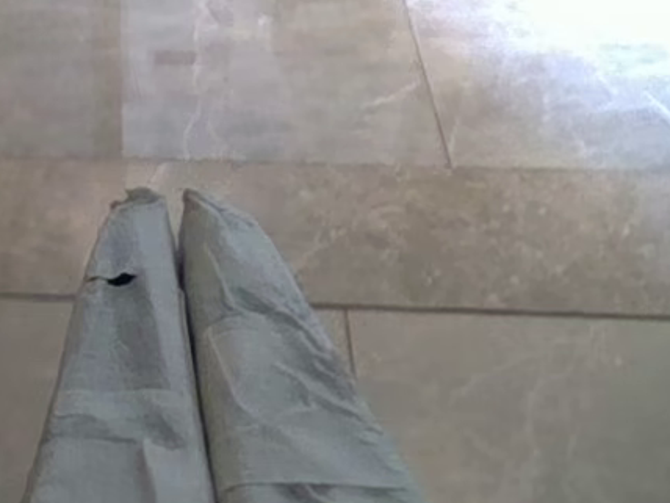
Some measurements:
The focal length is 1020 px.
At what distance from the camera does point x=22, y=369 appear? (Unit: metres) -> 0.976 m.
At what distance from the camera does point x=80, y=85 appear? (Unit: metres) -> 1.362 m.
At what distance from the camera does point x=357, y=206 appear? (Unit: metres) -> 1.234 m.
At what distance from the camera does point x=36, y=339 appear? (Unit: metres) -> 1.007 m.
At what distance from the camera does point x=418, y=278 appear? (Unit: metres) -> 1.152 m.
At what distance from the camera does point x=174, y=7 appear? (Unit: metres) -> 1.540 m.
